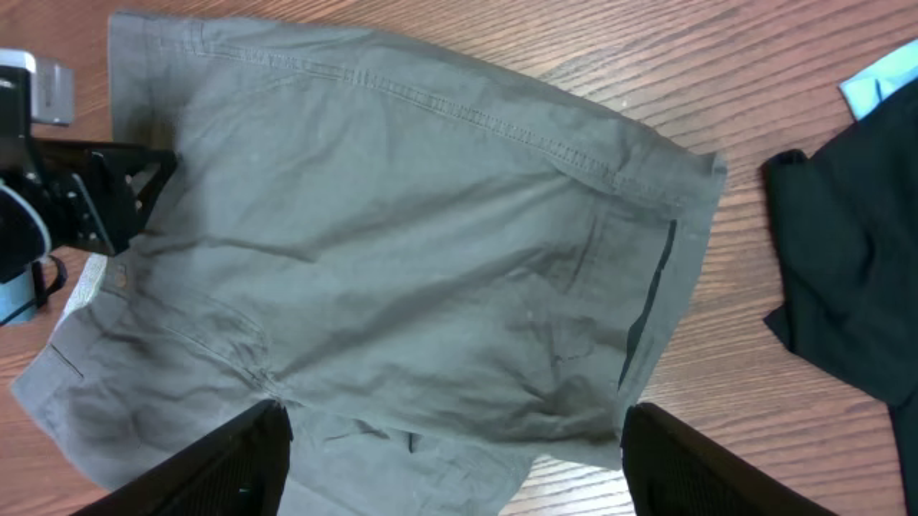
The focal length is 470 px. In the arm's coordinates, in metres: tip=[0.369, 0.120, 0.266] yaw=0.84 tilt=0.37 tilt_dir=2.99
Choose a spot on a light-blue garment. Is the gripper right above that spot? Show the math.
Light-blue garment: at (891, 72)
Going straight down, the gripper lands at: (529, 259)
Error right in the picture: about 0.221 m
Error up in the picture: about 0.127 m
Picture right, in the arm's axes = (cos(yaw), sin(yaw)) = (cos(0.84), sin(0.84)) = (0.667, 0.745)
Picture up, in the arm's axes = (-sin(yaw), cos(yaw)) = (-0.745, 0.667)
Move = error right * picture right + error up * picture up = 0.221 * (0.667, 0.745) + 0.127 * (-0.745, 0.667) = (0.053, 0.249) m
Goal = tip + move = (0.369, 0.120) + (0.053, 0.249) = (0.422, 0.369) m
Length of the move = sqrt(0.053^2 + 0.249^2) = 0.255 m
Lined up (within 0.02 m)? 0.255 >= 0.02, so no
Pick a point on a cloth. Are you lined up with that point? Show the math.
Cloth: at (409, 267)
Going straight down, the gripper lands at: (529, 259)
Error right in the picture: about -0.097 m
Error up in the picture: about -0.010 m
Picture right, in the arm's axes = (cos(yaw), sin(yaw)) = (cos(0.84), sin(0.84)) = (0.667, 0.745)
Picture up, in the arm's axes = (-sin(yaw), cos(yaw)) = (-0.745, 0.667)
Move = error right * picture right + error up * picture up = -0.097 * (0.667, 0.745) + (-0.010) * (-0.745, 0.667) = (-0.057, -0.079) m
Goal = tip + move = (0.369, 0.120) + (-0.057, -0.079) = (0.312, 0.041) m
Length of the move = sqrt((-0.057)^2 + (-0.079)^2) = 0.097 m
Lined up (within 0.02 m)? 0.097 >= 0.02, so no
